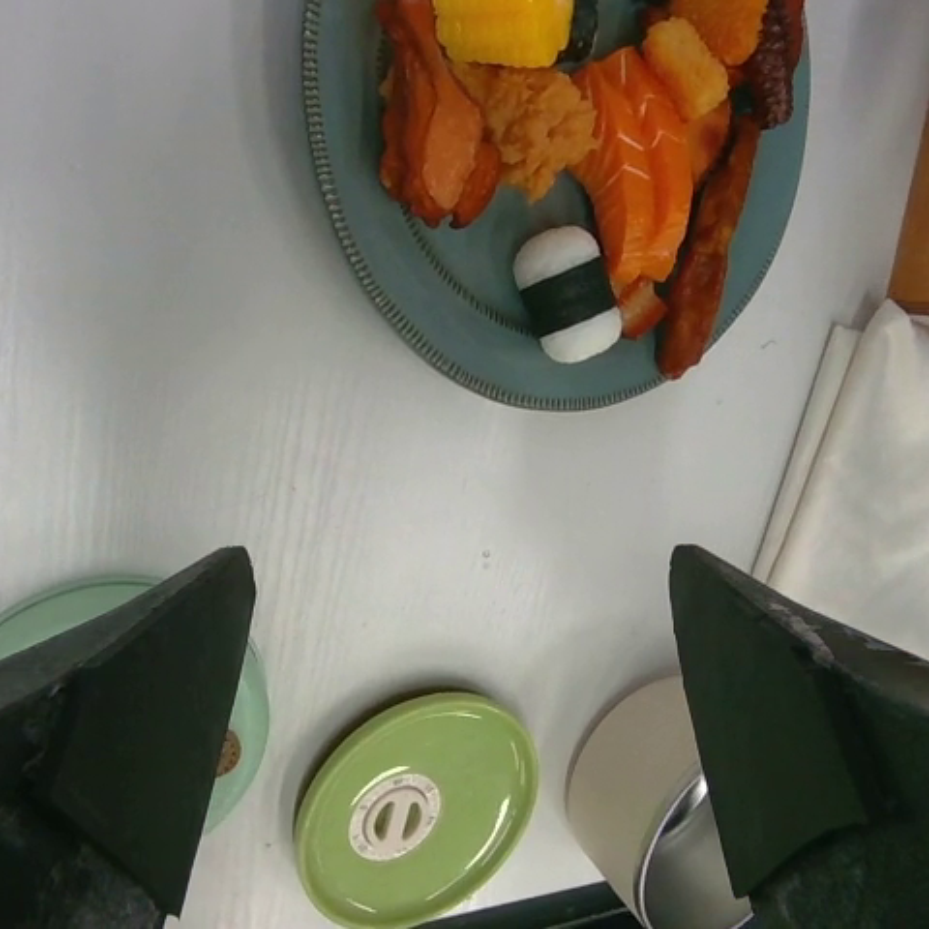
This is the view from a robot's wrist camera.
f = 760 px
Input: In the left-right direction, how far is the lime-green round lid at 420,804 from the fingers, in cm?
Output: left 1.8 cm
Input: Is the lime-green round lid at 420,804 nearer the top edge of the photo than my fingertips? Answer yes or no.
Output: no
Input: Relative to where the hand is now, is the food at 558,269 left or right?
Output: right
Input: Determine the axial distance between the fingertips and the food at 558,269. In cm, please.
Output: approx. 14.3 cm
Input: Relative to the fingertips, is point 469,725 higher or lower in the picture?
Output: lower
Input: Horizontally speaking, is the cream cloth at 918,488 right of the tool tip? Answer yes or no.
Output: yes
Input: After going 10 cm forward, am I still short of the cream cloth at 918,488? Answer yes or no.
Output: yes
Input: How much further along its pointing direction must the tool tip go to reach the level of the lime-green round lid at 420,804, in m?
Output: approx. 0.015 m
